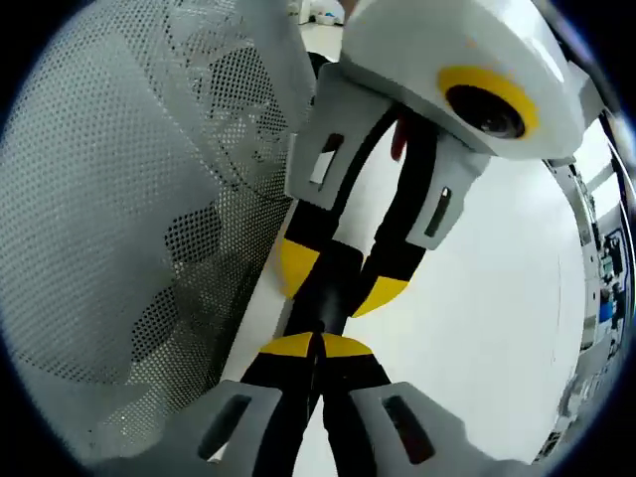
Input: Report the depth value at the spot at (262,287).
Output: Close to 145 millimetres.
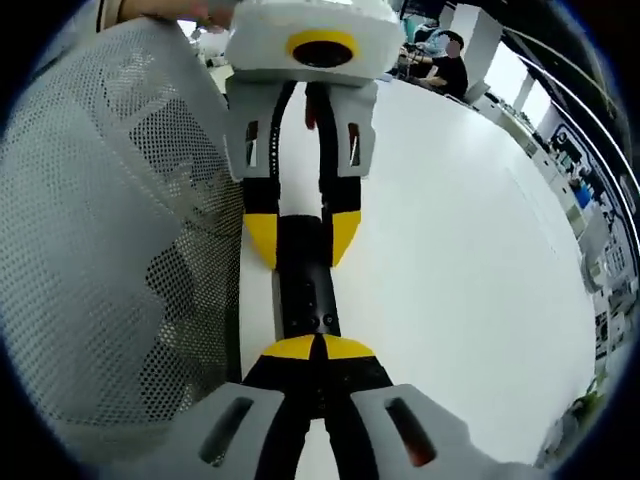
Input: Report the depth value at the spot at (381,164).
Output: Close to 246 millimetres.
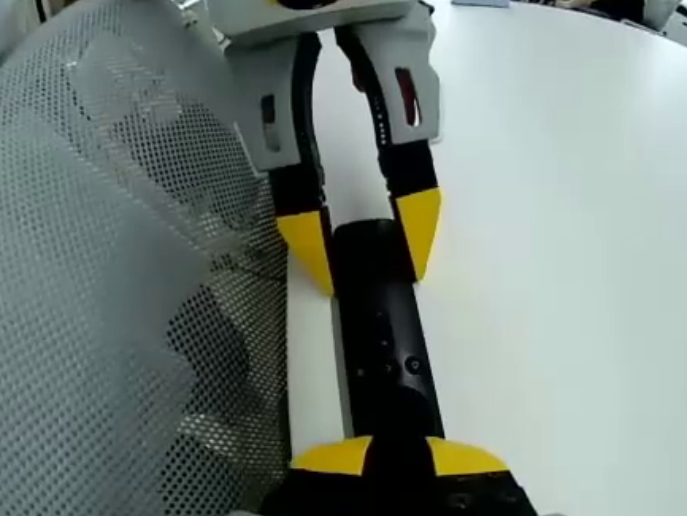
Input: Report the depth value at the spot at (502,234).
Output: Close to 179 millimetres.
